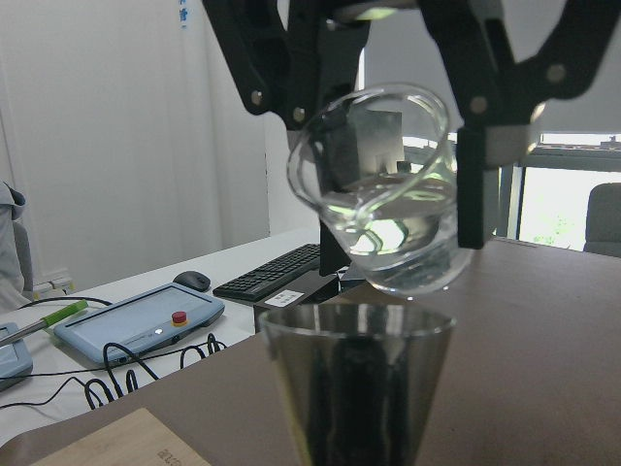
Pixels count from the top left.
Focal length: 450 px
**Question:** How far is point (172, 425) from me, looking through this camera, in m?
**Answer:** Somewhere near 0.523 metres.

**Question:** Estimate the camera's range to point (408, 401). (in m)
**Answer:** 0.139 metres, roughly.

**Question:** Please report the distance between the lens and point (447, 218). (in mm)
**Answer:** It's 164 millimetres away.

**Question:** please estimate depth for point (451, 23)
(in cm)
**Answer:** Roughly 13.4 centimetres from the viewpoint.

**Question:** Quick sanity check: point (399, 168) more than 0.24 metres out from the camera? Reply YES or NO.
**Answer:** NO.

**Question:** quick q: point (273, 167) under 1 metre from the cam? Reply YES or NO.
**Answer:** NO.

